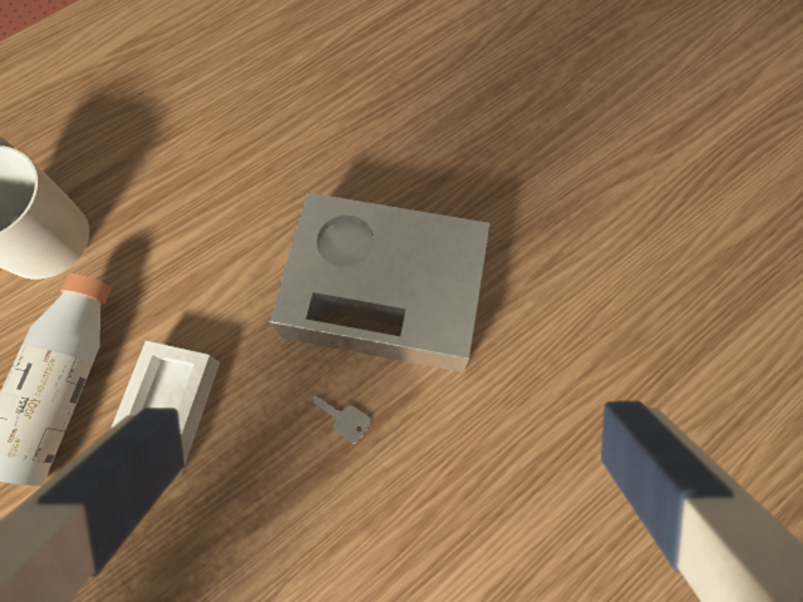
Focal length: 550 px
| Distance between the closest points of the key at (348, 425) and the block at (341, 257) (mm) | 38 mm |
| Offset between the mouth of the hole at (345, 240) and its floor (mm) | 9 mm |
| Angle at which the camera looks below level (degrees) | 70° |
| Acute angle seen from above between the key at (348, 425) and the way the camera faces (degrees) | 54° |
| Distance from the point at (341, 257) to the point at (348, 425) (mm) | 122 mm |
